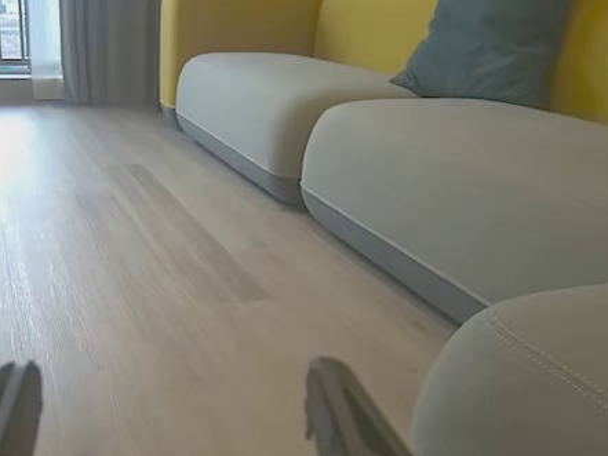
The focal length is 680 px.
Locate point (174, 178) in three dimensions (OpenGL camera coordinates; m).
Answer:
(-0.428, 0.162, -2.204)

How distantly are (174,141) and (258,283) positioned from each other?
4.457 ft

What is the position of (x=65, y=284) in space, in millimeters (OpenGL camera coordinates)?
(-505, -117, -1373)

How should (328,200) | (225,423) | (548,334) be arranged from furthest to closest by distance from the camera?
(328,200) > (225,423) > (548,334)

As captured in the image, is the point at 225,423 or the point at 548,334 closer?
the point at 548,334

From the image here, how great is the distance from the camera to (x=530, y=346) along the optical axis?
0.61m

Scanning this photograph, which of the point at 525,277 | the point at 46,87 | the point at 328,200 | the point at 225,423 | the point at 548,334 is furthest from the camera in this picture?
the point at 46,87

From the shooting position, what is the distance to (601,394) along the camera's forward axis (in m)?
0.54

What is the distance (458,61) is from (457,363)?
135.8 centimetres

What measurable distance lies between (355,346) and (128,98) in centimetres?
262.4

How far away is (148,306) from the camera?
52.23 inches

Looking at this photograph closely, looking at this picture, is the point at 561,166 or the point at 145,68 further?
the point at 145,68

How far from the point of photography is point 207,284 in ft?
4.75

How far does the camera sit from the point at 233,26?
9.283 ft

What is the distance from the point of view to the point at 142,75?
349.2 cm

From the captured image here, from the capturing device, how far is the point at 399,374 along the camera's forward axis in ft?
3.90

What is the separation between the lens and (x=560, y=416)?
55.7cm

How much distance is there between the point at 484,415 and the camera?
24.41 inches

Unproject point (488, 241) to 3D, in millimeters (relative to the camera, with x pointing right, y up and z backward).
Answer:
(309, -27, -1228)

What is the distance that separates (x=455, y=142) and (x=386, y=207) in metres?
0.21

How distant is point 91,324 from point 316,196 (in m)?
0.74

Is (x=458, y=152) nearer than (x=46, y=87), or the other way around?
(x=458, y=152)

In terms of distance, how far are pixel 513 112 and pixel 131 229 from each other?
0.95 metres
